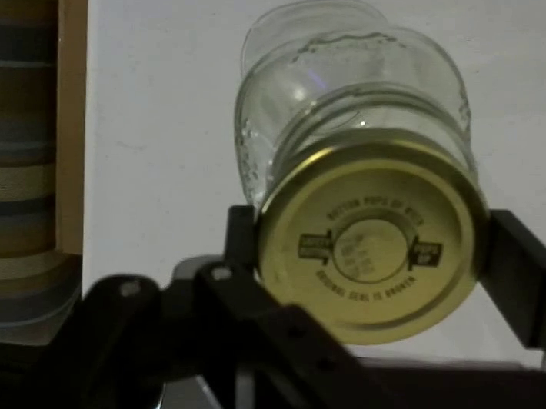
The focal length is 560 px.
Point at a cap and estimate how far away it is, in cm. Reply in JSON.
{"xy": [374, 214], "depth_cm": 15.0}
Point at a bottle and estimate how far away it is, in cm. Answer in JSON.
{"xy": [354, 153], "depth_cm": 14.3}
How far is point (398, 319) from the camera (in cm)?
16.0
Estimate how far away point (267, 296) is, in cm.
11.2
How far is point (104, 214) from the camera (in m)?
0.351
